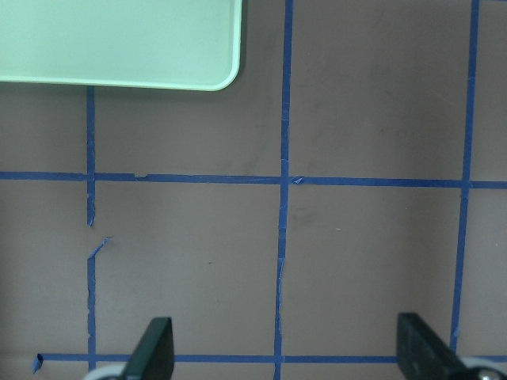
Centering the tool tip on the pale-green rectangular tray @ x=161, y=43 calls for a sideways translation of 5.1in to the left.
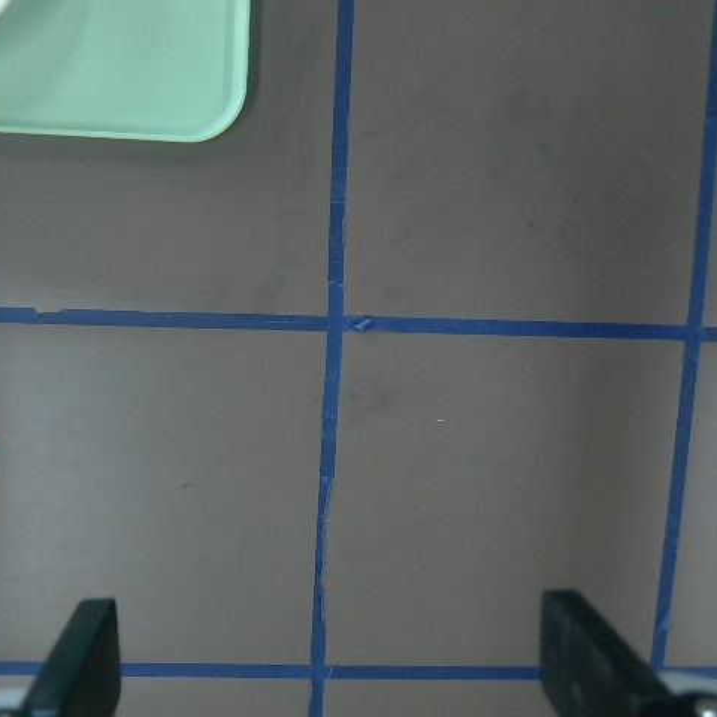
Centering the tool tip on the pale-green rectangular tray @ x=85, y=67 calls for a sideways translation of 5.0in to the left.
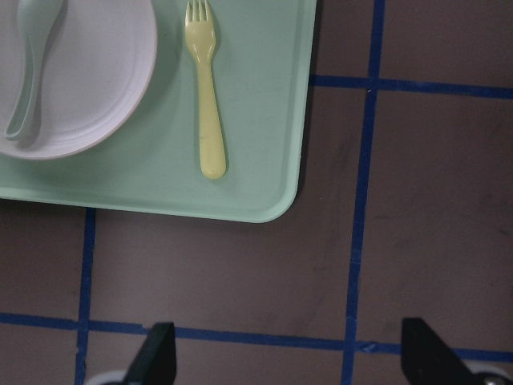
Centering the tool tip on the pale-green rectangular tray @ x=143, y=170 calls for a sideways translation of 4.5in to the left.
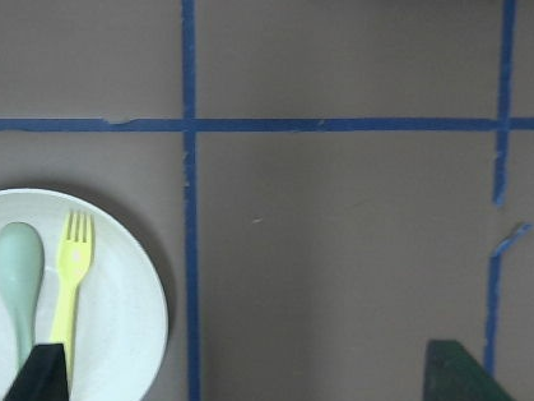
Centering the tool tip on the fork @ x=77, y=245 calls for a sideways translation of 4.4in to the left.
